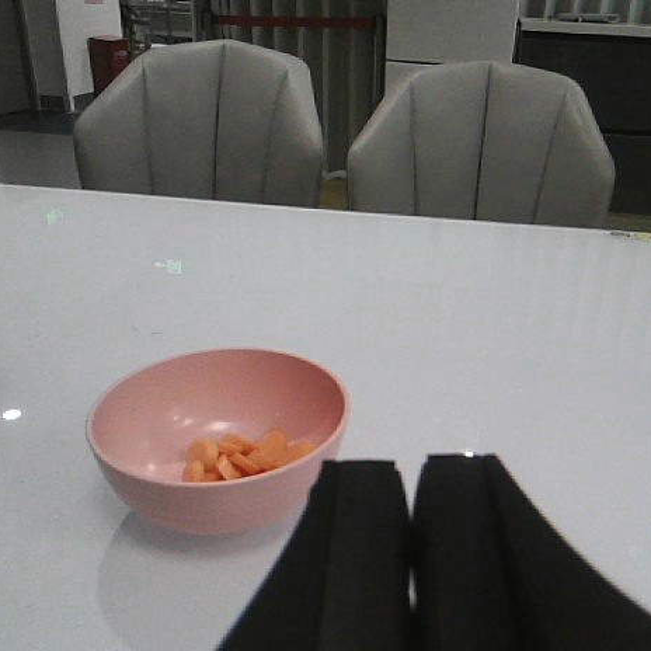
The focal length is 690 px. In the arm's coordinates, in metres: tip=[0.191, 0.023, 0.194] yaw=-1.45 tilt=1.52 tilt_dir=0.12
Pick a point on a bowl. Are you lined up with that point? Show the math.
Bowl: at (247, 392)
Going straight down, the gripper lands at: (412, 510)
Error right in the image ~ -0.097 m
Error up in the image ~ 0.278 m
Image right, in the arm's axes = (cos(yaw), sin(yaw)) = (cos(-1.45), sin(-1.45)) = (0.121, -0.993)
Image up, in the arm's axes = (-sin(yaw), cos(yaw)) = (0.993, 0.121)
Move = error right * image right + error up * image up = -0.097 * (0.121, -0.993) + 0.278 * (0.993, 0.121) = (0.264, 0.130) m
Goal = tip + move = (0.191, 0.023) + (0.264, 0.130) = (0.455, 0.153) m
Length of the move = sqrt(0.264**2 + 0.130**2) = 0.294 m
Lined up (within 0.02 m)? 0.294 >= 0.02, so no
